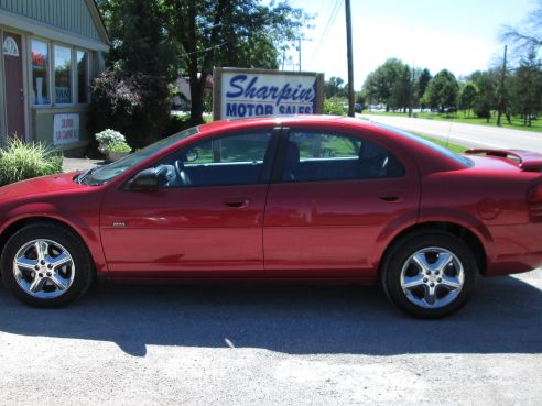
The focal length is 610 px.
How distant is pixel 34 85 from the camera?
504 inches

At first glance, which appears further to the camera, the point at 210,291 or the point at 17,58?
the point at 17,58

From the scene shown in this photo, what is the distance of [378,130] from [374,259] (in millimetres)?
1049

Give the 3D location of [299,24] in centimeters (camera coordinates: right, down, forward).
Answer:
(147, -935, 3206)

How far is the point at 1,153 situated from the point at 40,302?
612cm

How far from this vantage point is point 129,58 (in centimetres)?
1913

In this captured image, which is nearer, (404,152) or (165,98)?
(404,152)

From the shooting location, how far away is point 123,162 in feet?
17.5

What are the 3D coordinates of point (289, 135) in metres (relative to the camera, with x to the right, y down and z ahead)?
(0.15, -0.54, 4.94)

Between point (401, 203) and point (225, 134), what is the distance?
151 centimetres

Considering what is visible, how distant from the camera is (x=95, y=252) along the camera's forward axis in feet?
15.7

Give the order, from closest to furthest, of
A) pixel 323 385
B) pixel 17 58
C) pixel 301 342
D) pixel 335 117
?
pixel 323 385 < pixel 301 342 < pixel 335 117 < pixel 17 58

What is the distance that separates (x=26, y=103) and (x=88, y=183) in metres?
8.09

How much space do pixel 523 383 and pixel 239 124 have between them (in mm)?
2840

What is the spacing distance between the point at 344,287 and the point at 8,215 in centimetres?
298

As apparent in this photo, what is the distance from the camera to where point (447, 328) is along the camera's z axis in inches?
184

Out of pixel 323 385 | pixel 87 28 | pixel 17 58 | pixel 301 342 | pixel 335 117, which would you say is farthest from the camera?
pixel 87 28

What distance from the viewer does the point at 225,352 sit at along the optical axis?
417cm

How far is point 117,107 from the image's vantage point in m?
15.6

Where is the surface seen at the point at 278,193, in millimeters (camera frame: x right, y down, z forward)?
(56, -77, 4743)

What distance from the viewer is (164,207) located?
15.5 feet

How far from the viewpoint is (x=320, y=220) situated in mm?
4713

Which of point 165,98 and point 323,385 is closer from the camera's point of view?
point 323,385
